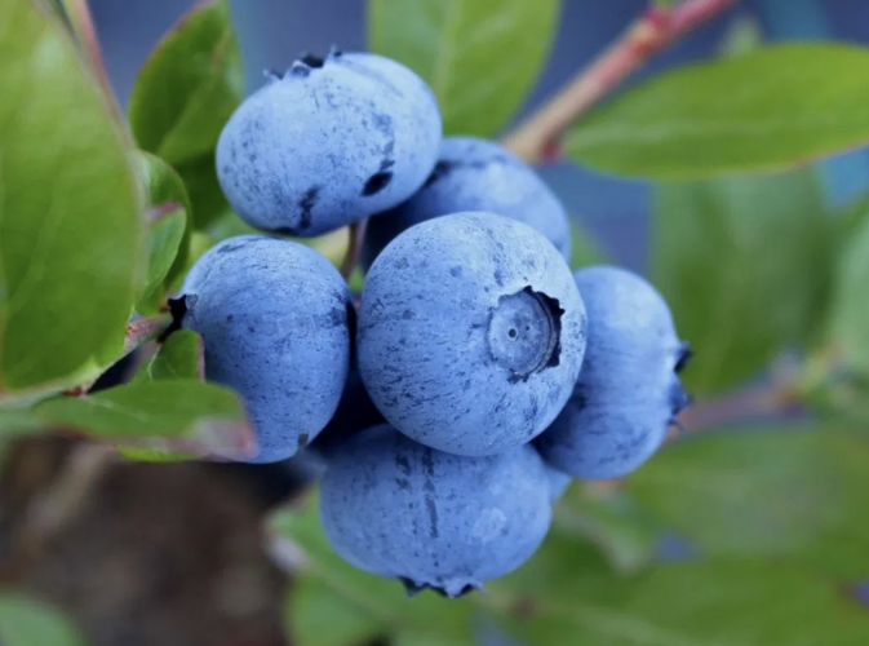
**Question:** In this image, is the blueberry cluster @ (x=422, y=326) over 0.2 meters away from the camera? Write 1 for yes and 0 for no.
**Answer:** 0

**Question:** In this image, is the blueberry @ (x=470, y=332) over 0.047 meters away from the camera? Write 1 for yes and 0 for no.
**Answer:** 1

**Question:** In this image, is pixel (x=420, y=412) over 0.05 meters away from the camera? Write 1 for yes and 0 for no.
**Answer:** 1

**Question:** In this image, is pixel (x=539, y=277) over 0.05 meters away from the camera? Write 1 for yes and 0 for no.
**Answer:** 1

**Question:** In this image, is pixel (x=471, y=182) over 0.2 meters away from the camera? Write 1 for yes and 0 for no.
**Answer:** 0

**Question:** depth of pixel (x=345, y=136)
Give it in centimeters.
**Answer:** About 9.2 centimeters from the camera.

